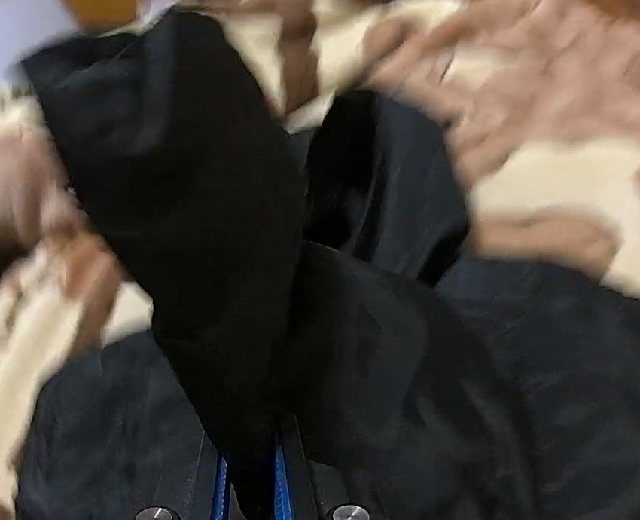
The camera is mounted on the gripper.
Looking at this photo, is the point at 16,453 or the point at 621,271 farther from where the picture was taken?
point at 16,453

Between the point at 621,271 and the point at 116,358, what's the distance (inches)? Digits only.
15.5

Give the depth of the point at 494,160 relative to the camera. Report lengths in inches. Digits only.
17.0

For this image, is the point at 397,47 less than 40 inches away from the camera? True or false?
true

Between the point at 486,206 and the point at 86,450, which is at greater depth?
point at 486,206

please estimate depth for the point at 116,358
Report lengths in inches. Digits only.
13.2

